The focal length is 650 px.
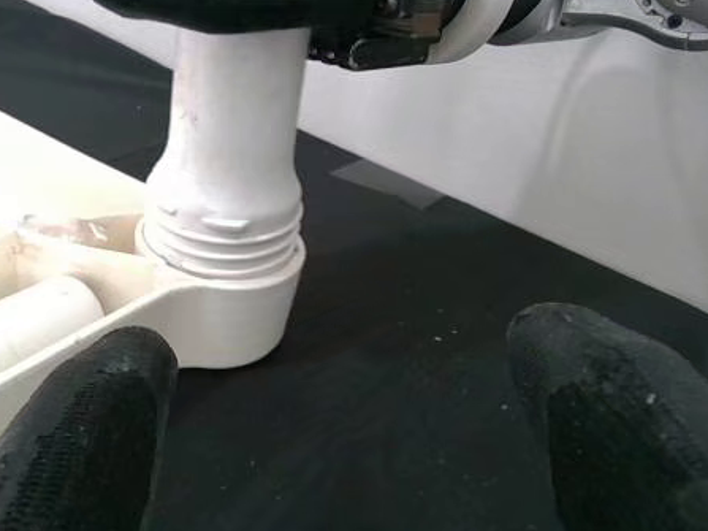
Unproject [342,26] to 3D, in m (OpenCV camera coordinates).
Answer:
(-0.003, -0.063, 0.170)

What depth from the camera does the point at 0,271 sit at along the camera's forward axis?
0.651 feet

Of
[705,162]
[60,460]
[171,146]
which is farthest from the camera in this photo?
[705,162]

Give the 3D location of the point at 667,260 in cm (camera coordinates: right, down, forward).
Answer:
(16.5, -0.2, 35.4)

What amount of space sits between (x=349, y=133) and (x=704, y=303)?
221mm

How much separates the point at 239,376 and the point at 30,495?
0.563 ft

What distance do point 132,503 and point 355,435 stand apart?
14.8 centimetres

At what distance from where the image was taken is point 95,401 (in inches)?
2.92

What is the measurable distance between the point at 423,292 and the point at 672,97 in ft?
0.510

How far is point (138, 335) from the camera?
96 millimetres

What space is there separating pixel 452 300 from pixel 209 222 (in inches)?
5.59

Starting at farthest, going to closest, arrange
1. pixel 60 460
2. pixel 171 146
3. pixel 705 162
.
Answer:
pixel 705 162, pixel 171 146, pixel 60 460

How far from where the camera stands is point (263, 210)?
0.198 meters

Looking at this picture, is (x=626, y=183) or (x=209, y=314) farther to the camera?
(x=626, y=183)

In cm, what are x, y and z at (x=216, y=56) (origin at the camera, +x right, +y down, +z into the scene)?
(-3.6, -5.5, 16.8)

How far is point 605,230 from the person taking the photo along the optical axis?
0.363 m

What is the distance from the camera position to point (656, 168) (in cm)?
34.1

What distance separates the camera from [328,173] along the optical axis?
0.380 meters

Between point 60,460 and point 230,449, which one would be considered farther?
point 230,449

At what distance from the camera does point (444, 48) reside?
201mm

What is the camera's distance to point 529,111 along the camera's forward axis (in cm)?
35.9

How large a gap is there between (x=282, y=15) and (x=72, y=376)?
103 mm

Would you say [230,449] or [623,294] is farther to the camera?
[623,294]
